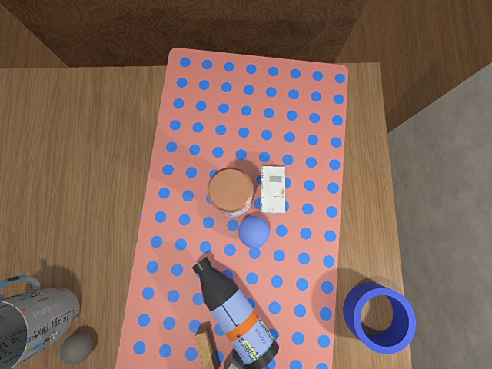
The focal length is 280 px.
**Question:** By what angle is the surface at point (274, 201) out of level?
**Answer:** 0°.

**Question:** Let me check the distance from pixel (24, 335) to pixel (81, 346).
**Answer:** 10 cm.

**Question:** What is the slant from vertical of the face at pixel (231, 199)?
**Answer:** 90°.

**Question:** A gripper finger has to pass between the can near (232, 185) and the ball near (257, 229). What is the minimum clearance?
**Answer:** 1 cm.

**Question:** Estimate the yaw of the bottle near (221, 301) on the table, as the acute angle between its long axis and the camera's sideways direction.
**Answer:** 54°.

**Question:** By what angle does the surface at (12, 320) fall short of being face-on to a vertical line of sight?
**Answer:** 86°.

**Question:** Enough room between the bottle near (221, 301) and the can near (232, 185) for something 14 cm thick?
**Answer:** No.

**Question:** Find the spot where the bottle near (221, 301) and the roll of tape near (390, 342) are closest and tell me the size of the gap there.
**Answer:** 12 cm.

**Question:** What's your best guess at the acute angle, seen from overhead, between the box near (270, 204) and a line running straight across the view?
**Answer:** 89°.

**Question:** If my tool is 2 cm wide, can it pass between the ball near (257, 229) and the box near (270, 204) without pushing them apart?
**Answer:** No.

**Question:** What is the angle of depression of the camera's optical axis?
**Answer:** 81°.

